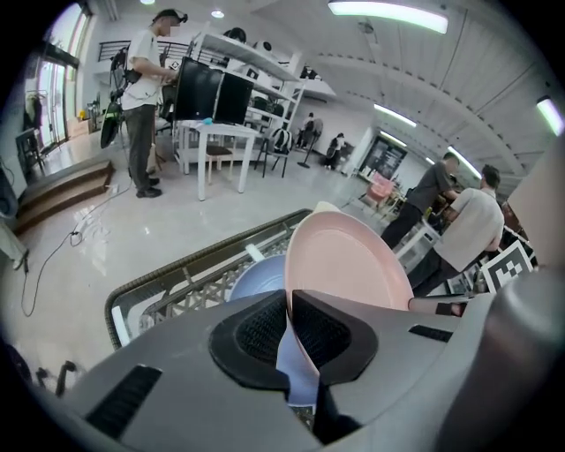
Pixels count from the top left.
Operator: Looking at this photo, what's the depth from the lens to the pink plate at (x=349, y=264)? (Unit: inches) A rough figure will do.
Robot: Approximately 7 in
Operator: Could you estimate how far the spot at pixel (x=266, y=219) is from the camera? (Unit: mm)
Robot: Approximately 1416 mm
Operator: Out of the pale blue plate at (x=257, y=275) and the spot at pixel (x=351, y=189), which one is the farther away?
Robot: The spot at pixel (x=351, y=189)
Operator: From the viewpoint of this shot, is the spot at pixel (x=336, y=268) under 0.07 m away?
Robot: No
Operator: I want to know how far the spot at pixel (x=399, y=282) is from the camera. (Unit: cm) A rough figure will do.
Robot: Approximately 17 cm
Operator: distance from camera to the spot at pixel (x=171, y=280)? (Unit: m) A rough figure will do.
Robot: Approximately 0.18 m
